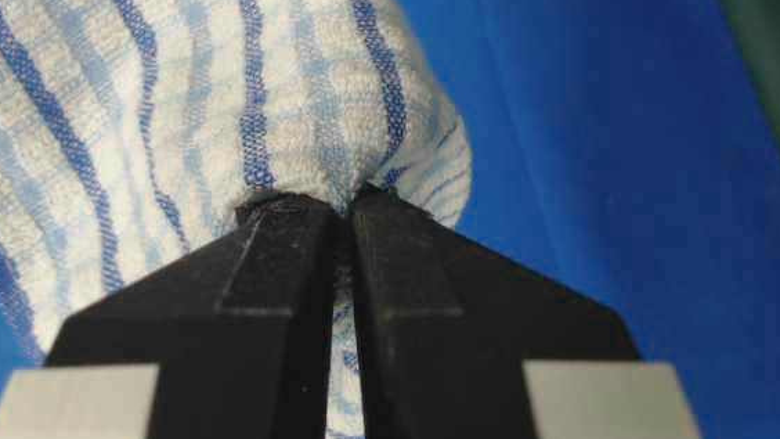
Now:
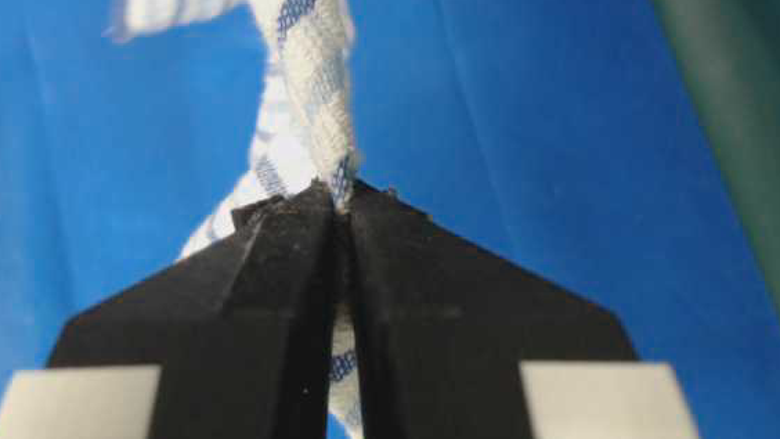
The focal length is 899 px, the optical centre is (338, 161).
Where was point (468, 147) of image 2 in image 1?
[510, 154]
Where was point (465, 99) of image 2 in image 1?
[507, 99]
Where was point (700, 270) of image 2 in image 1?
[772, 296]
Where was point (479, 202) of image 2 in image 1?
[523, 217]
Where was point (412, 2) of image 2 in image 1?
out of view
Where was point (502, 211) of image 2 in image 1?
[549, 227]
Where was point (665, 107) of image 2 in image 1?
[732, 110]
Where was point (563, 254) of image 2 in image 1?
[618, 276]
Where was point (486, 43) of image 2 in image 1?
[530, 37]
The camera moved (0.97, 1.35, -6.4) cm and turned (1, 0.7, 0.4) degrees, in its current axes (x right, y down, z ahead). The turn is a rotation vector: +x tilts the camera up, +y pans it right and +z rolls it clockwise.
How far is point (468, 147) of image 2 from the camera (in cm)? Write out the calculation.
In image 1: (510, 154)
Lens distortion: small
Without the rotation = (510, 154) rotated by (-1, -0.7, -0.4) degrees = (499, 169)
Disparity in x = 499 - 468 = 31 px
Pixels from centre = 499 - 338 = 161 px
Depth = (focal length × move right - pixels from centre × move ahead) / disparity = (899 × 0.97 - 161 × (-6.4)) / 31 = (872.03 - (-1030.4)) / 31 = 1902.43 / 31 = 61.4 cm
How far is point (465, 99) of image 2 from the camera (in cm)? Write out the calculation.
In image 1: (507, 99)
Lens distortion: small
Without the rotation = (507, 99) rotated by (-1, -0.7, -0.4) degrees = (495, 114)
Disparity in x = 495 - 465 = 30 px
Pixels from centre = 495 - 338 = 157 px
Depth = (focal length × move right - pixels from centre × move ahead) / disparity = (899 × 0.97 - 157 × (-6.4)) / 30 = (872.03 - (-1004.8)) / 30 = 1876.83 / 30 = 62.6 cm
